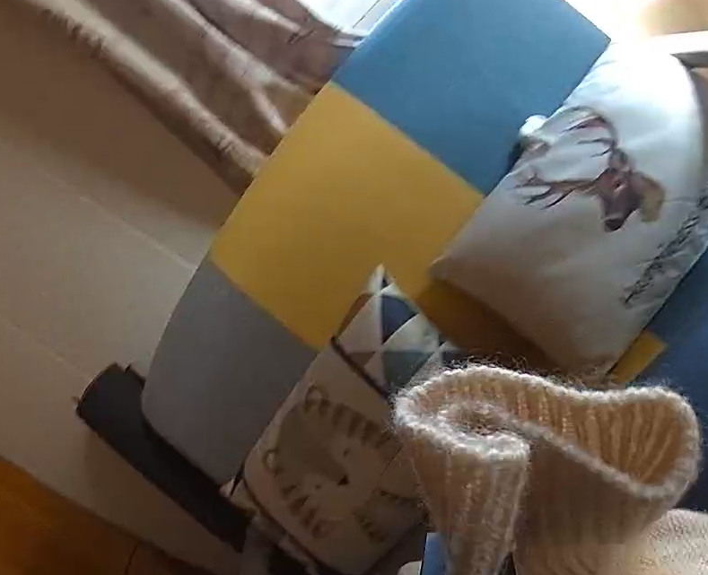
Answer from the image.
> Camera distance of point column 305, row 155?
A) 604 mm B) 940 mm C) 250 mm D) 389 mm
B) 940 mm
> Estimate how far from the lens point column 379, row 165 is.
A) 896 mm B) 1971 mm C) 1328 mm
A) 896 mm
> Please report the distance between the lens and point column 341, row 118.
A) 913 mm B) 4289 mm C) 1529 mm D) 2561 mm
A) 913 mm
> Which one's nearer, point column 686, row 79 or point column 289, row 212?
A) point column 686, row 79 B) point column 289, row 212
A) point column 686, row 79
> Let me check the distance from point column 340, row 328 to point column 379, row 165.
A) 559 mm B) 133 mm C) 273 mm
C) 273 mm
